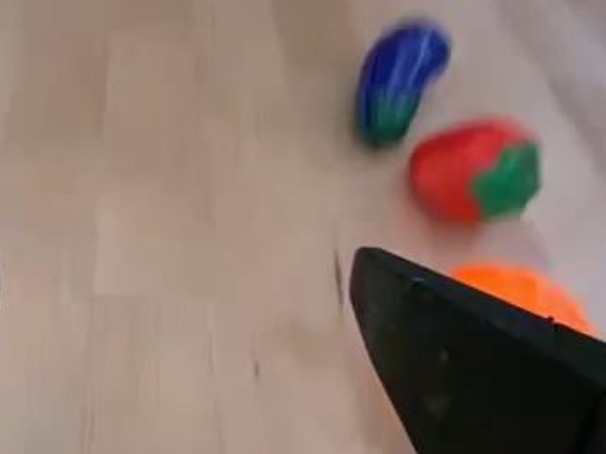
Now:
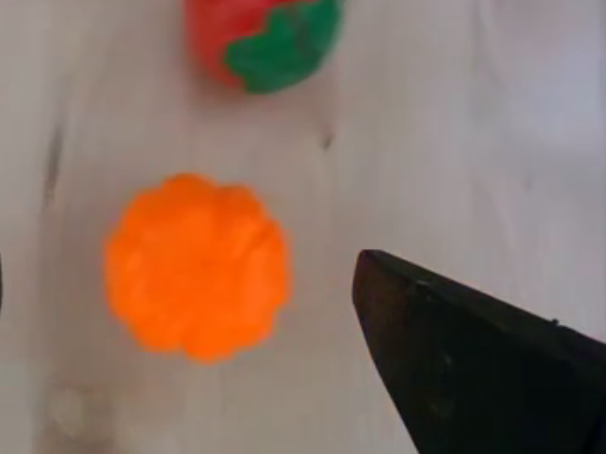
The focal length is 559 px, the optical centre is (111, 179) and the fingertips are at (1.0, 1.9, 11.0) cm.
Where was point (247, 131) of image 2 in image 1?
[479, 260]
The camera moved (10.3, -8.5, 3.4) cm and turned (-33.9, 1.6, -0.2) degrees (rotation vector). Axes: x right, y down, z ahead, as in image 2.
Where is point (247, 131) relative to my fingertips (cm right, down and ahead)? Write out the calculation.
Same point in image 1: (479, 260)
Lens distortion: small
Without the rotation = (479, 260) rotated by (33.9, -1.6, 0.2) degrees = (491, -86)
Disparity in x = 491 - 247 = 244 px
Pixels from centre = 491 - 111 = 380 px
Depth = (focal length · move right - pixels from centre · move ahead) / disparity = (559 · 10.3 - 380 · 3.4) / 244 = (5757.7 - 1292) / 244 = 4465.7 / 244 = 18.3 cm
Right of the camera = (x - centre x) · depth / focal length = (247 - 111) · 18.3 / 559 = 4.5 cm
Down from the camera = (y - centre y) · depth / focal length = (131 - 179) · 18.3 / 559 = -1.6 cm
Offset = (right, down, depth) - fingertips = (4.5, -1.6, 18.3) - (1.0, 1.9, 11.0) = (3.5, -3.5, 7.3) cm
Between the fingers? no
